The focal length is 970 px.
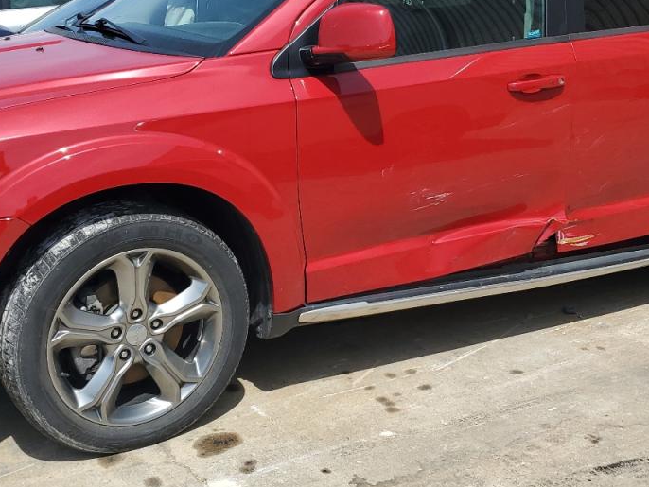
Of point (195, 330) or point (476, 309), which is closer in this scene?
point (195, 330)

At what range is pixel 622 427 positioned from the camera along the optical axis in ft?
10.8

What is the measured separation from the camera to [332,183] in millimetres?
3264

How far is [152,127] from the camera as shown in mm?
2948

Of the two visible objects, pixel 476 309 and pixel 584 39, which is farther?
pixel 476 309

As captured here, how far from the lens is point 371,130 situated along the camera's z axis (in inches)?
130

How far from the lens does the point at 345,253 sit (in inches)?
133

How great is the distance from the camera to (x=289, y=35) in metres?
3.22

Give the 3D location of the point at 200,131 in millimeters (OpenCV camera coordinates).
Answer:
(-389, -350, 3016)

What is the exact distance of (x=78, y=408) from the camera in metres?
3.02

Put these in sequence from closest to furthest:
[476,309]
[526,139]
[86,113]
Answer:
[86,113]
[526,139]
[476,309]

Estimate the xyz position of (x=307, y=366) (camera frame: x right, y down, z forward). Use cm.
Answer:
(-7, 48, 385)

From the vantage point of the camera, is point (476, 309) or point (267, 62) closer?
point (267, 62)

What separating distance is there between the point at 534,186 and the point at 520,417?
88 centimetres

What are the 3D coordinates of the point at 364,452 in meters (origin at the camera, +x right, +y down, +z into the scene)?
(0.13, 0.66, 3.15)

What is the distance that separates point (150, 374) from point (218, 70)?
3.30 feet

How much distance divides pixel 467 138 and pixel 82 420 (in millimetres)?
1628

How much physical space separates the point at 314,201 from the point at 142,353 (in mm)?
744

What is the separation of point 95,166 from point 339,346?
5.11 ft

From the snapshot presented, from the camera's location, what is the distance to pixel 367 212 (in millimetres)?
3359

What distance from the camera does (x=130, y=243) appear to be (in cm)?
294

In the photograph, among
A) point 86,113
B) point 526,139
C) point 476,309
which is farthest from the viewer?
point 476,309

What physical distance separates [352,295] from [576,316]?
4.50 ft
